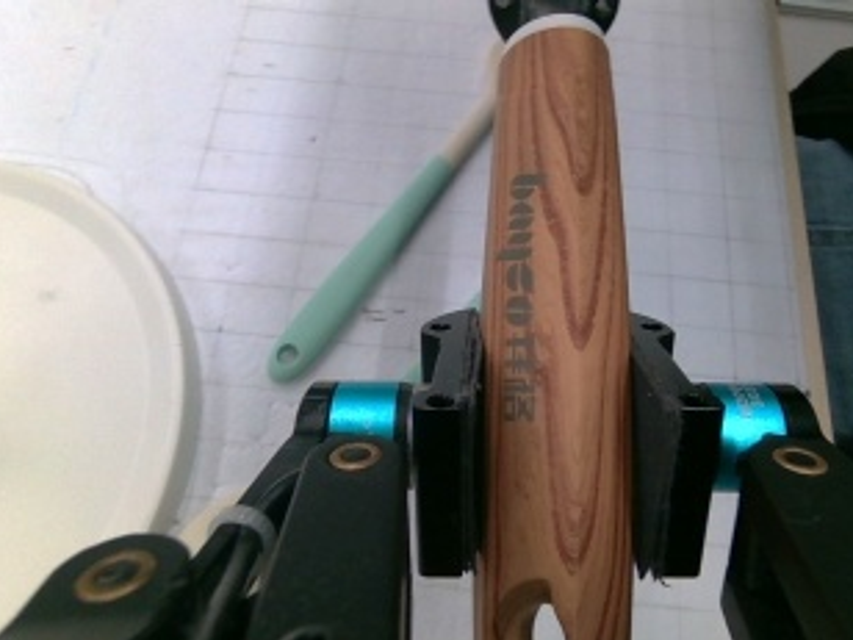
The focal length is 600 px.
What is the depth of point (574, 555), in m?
0.080
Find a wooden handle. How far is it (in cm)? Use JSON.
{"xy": [558, 547], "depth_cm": 8.0}
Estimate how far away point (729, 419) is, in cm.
8.1
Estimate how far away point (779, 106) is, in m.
0.263
